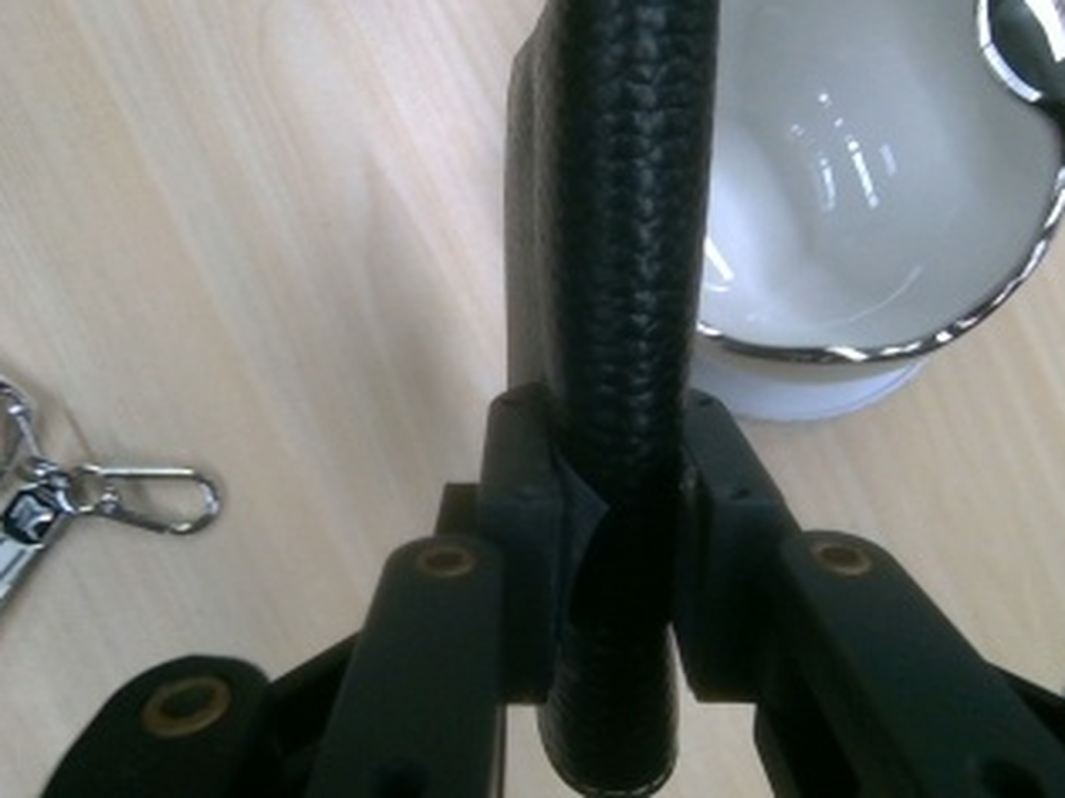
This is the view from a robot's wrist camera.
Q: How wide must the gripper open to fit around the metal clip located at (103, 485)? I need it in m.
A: ~0.019 m
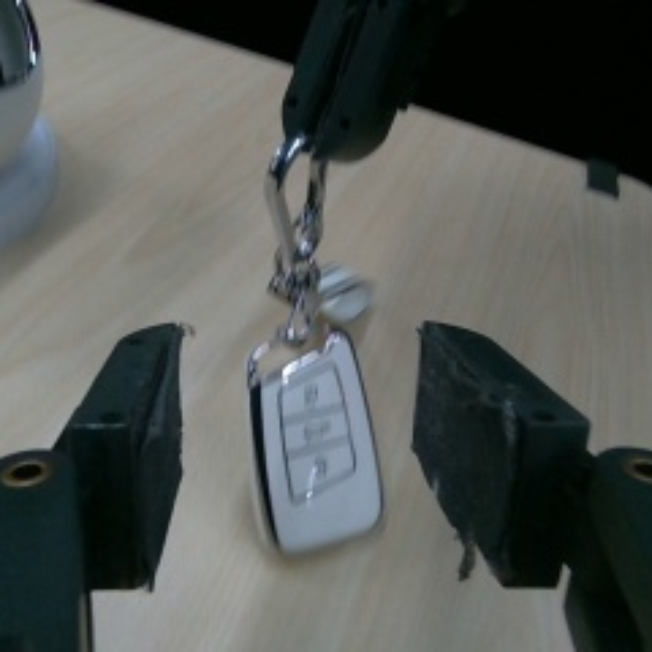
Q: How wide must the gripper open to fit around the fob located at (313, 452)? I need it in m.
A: ~0.038 m
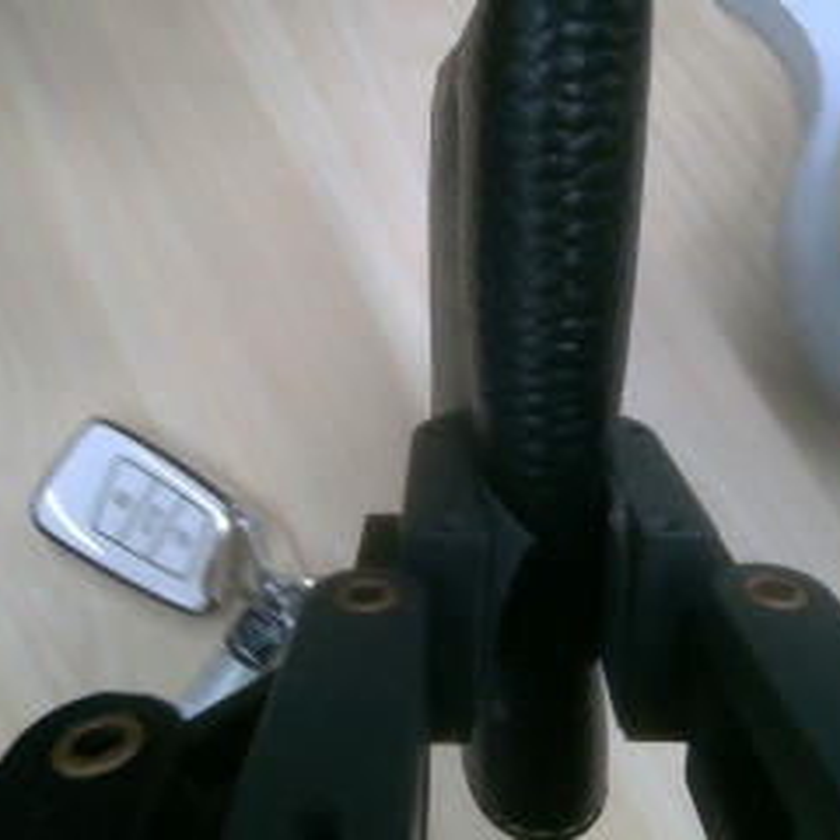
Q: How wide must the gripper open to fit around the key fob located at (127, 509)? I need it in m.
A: ~0.036 m
